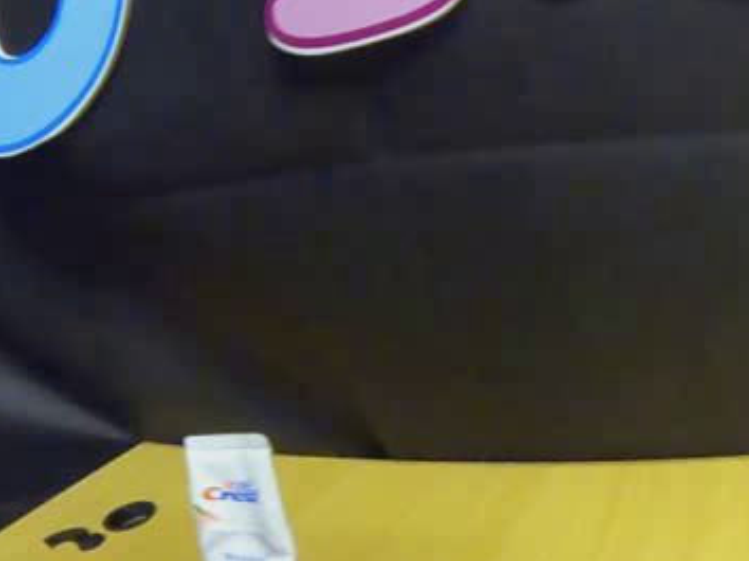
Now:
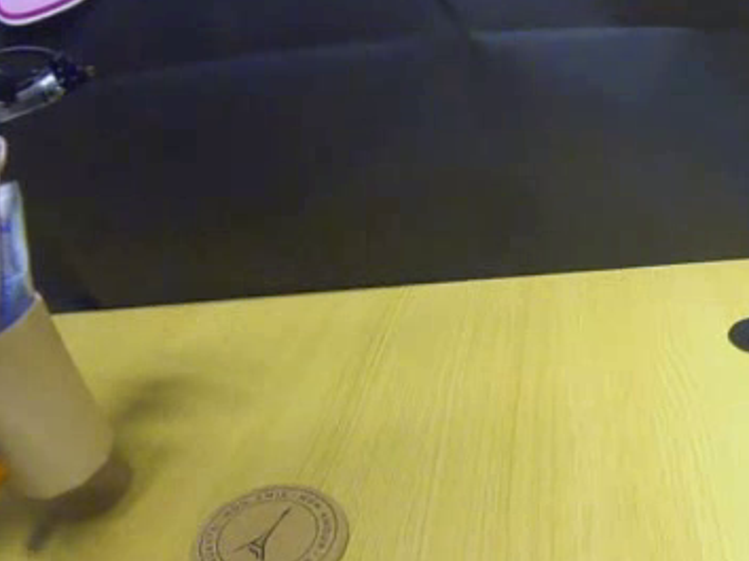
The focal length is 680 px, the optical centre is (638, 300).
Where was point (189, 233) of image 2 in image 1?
[564, 375]
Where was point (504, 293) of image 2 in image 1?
out of view
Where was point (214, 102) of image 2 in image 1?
[640, 197]
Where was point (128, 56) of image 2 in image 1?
[511, 113]
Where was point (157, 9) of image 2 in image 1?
[560, 46]
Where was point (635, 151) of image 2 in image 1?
out of view
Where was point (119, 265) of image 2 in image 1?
[442, 408]
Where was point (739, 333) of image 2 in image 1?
out of view
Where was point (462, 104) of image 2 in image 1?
out of view
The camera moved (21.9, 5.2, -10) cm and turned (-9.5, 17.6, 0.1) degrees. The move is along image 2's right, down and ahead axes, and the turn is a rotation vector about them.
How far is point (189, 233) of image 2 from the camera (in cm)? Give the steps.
In image 1: (564, 375)
Lens distortion: too large to triangulate
Estimated depth: about 50.6 cm
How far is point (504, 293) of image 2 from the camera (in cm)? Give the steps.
In image 1: out of view, so can't triangulate
Estimated depth: about 58.4 cm
